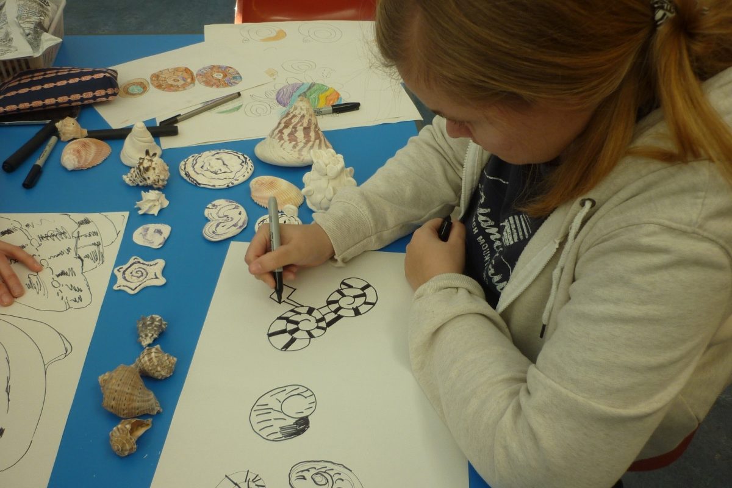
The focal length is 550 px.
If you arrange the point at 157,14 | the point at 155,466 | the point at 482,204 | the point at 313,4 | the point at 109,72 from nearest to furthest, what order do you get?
the point at 155,466
the point at 482,204
the point at 109,72
the point at 313,4
the point at 157,14

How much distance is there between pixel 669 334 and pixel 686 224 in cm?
10

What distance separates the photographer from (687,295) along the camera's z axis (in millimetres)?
472

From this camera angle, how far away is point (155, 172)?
884mm

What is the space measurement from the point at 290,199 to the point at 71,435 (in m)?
0.45

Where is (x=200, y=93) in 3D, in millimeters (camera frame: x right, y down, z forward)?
(-327, -298, 1097)

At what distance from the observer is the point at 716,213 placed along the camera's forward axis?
46cm

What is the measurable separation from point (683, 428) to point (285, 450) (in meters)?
0.47

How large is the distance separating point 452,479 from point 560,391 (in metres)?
0.16

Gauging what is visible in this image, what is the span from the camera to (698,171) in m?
0.47

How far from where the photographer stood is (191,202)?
0.89 m

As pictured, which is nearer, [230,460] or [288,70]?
[230,460]

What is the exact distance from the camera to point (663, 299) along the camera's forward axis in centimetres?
48

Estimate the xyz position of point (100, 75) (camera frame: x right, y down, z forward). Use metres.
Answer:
(-0.49, -0.31, 1.03)

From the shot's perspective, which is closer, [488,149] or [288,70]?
[488,149]

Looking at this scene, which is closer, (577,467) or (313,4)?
(577,467)

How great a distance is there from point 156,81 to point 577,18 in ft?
3.00

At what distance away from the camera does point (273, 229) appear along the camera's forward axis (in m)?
0.77

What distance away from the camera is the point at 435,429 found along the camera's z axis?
625 millimetres

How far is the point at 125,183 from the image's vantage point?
912 millimetres

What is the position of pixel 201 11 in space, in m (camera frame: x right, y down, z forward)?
(-0.80, -1.13, 2.69)

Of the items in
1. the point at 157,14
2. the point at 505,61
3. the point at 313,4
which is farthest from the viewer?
the point at 157,14

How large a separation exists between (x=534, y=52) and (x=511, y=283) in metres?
0.30
